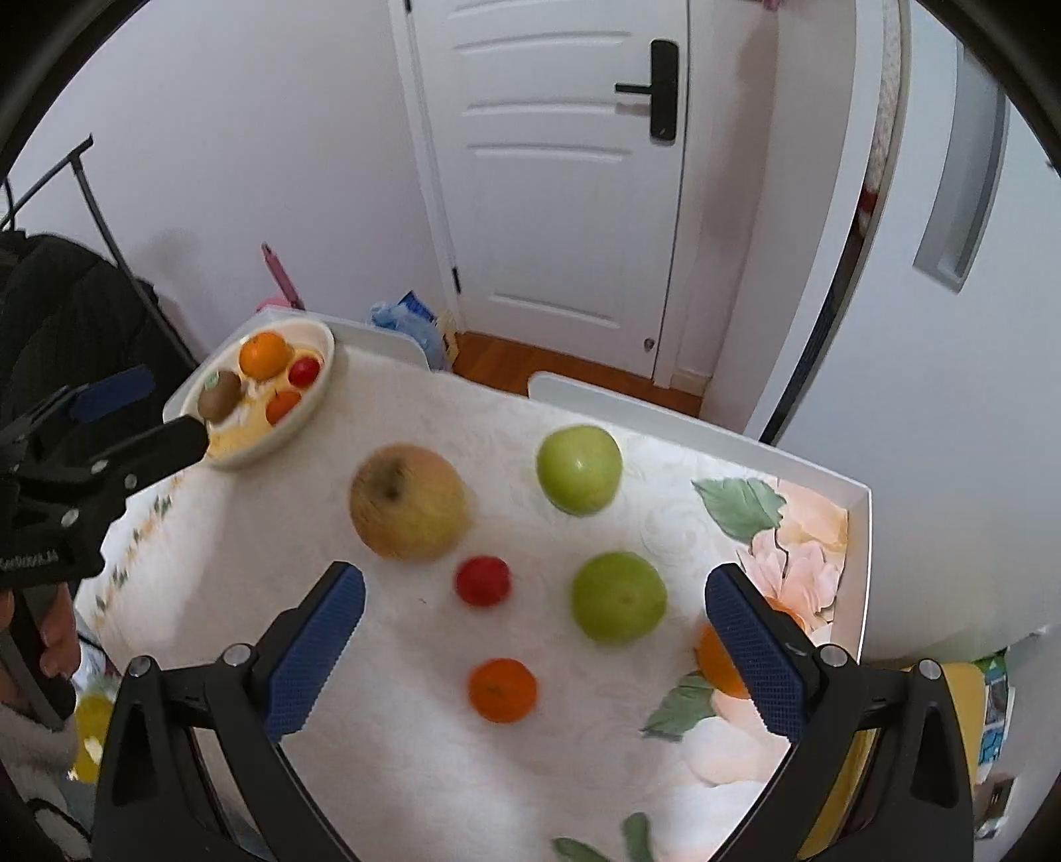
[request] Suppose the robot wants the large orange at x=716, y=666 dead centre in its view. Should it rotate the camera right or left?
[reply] Right
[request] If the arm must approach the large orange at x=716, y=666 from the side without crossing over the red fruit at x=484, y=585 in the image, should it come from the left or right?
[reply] Right
